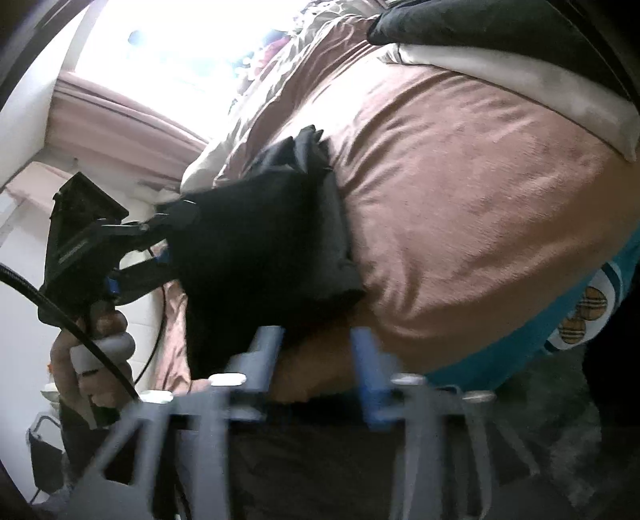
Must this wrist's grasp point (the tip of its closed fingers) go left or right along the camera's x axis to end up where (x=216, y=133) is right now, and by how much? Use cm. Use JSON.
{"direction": "left", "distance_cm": 77.8}

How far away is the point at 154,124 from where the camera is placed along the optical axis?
52.79 inches

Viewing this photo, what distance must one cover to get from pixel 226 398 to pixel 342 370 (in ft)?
0.52

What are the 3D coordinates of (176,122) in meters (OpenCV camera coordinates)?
(-1.023, -1.086, 1.424)

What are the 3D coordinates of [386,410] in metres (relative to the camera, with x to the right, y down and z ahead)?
(0.022, 0.044, 0.069)

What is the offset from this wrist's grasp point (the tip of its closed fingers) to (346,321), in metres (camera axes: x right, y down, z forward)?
(0.025, 0.008, 0.085)

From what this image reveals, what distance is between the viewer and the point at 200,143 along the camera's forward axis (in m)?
1.52

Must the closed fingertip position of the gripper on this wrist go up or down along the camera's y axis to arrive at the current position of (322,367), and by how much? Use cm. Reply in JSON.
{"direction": "down", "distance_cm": 5.4}

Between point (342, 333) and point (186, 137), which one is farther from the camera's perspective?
point (186, 137)

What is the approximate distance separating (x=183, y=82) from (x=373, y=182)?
7.487ft

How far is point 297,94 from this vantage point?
64.8 cm

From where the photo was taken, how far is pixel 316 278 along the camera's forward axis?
0.670 feet

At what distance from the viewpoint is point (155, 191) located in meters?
1.72

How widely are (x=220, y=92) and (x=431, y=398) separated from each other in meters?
2.35

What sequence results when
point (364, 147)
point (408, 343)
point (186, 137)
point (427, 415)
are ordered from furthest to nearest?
1. point (186, 137)
2. point (364, 147)
3. point (408, 343)
4. point (427, 415)

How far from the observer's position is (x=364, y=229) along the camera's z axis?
23.0cm

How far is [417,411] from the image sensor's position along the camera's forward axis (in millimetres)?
64

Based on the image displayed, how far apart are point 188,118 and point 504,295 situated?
84.89 inches

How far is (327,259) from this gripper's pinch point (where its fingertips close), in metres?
0.09

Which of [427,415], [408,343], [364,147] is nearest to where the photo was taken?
[427,415]

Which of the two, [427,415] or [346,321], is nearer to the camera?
[427,415]

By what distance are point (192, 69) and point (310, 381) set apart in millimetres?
2373

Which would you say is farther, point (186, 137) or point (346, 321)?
point (186, 137)

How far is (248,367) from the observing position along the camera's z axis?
0.283 ft

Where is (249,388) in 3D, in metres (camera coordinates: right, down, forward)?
(-0.022, 0.038, 0.074)

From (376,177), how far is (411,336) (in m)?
0.15

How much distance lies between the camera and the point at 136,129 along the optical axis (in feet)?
4.33
